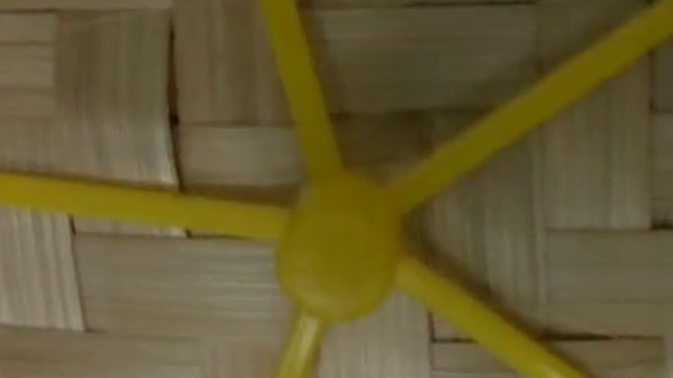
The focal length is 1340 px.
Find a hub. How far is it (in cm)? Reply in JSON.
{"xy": [341, 244], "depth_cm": 17.5}
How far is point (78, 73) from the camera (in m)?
0.179
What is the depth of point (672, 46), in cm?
17.5
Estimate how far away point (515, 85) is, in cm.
17.5
